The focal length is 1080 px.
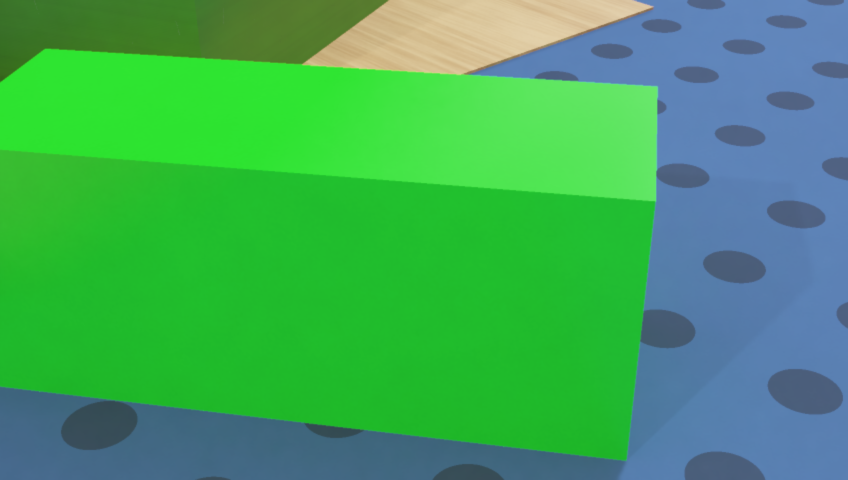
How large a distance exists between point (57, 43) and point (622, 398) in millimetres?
231

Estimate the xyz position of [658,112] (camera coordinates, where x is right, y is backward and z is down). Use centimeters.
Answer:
(7.6, -35.2, -4.1)

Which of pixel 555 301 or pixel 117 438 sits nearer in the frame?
pixel 555 301

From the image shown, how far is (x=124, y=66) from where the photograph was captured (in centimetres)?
23.6

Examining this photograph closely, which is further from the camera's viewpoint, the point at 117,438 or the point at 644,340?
the point at 644,340

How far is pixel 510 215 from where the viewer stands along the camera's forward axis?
18.9 centimetres

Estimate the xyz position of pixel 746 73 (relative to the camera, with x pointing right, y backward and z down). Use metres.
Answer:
(0.113, -0.379, -0.058)

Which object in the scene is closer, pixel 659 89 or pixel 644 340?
pixel 644 340

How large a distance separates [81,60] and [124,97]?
0.025 m

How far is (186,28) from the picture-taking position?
325mm

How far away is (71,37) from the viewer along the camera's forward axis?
1.130ft

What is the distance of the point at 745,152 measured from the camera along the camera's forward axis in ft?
1.070

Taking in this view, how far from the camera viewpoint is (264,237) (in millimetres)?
201

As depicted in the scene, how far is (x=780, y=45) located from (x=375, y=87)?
0.230 meters

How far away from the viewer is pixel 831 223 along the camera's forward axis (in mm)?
289

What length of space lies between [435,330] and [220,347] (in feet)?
0.147

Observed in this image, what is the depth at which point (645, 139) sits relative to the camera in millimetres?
202
